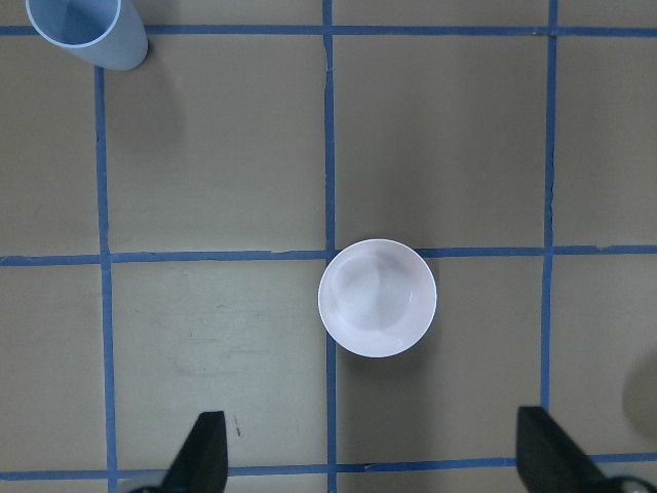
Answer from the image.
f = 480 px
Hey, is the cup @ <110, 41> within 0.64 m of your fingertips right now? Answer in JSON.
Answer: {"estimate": true}
